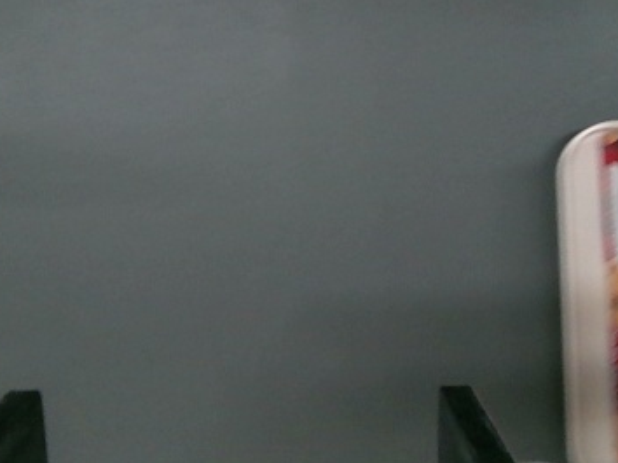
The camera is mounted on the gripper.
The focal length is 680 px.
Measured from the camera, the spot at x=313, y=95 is 48.9 cm away.
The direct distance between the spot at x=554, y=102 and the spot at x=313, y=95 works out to 17.5 cm.
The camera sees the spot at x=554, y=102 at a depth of 49.2 cm.
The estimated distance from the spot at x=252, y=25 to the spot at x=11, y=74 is 18.2 cm.
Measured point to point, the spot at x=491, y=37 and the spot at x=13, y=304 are 40.4 cm apart.
